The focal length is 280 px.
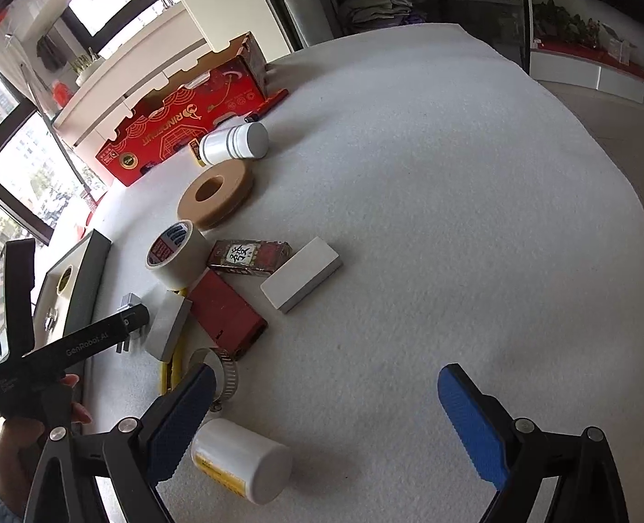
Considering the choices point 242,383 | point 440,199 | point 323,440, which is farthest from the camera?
point 440,199

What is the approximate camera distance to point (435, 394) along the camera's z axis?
0.395ft

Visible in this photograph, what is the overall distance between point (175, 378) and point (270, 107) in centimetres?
33.3

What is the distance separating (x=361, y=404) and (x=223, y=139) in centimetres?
26.1

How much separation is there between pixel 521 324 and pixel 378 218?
0.11 m

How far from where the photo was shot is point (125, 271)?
26.6 centimetres

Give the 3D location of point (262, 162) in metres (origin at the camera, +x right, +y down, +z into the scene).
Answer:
(-0.059, -0.099, 0.266)

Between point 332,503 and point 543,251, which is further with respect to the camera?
point 543,251

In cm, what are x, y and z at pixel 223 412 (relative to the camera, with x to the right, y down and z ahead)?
(-6.1, 9.2, 14.9)

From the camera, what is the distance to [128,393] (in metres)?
0.18

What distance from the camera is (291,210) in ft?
0.71

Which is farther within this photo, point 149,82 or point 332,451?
point 149,82

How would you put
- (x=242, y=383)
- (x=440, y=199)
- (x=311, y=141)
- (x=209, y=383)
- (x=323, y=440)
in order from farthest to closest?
(x=311, y=141) > (x=440, y=199) > (x=242, y=383) > (x=323, y=440) > (x=209, y=383)

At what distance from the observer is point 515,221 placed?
152 millimetres

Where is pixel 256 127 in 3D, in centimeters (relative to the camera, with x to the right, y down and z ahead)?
(-6.4, -13.3, 25.2)

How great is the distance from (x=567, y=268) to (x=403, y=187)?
0.13m

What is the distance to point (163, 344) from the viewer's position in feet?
0.55

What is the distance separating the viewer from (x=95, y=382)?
0.20 m

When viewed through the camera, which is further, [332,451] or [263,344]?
[263,344]

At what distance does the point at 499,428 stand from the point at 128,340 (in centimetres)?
26.8

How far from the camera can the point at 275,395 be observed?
0.15 metres

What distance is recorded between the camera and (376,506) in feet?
0.32

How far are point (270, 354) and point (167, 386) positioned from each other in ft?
0.27
